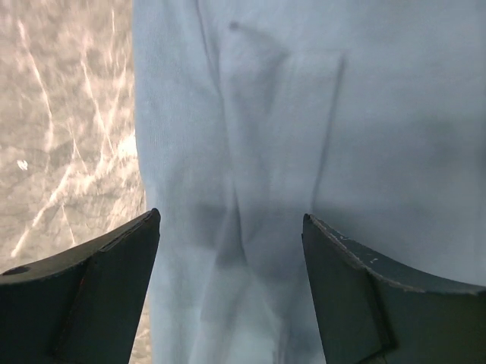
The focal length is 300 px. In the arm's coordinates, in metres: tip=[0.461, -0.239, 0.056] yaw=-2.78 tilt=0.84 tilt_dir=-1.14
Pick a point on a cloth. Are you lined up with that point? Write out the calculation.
Cloth: at (338, 110)
Spot straight below the gripper: (236, 210)
Gap right in the image ~ 0.058 m
Gap up in the image ~ 0.059 m
Image right, in the arm's axes = (cos(yaw), sin(yaw)) = (cos(-2.78), sin(-2.78)) = (-0.935, -0.354)
Image up, in the arm's axes = (-sin(yaw), cos(yaw)) = (0.354, -0.935)
Move = gap right * image right + gap up * image up = 0.058 * (-0.935, -0.354) + 0.059 * (0.354, -0.935) = (-0.033, -0.076) m
Goal = tip + move = (0.461, -0.239) + (-0.033, -0.076) = (0.428, -0.315) m
Distance to move = sqrt((-0.033)**2 + (-0.076)**2) = 0.083 m
Lined up (within 0.02 m)? 0.083 >= 0.02, so no
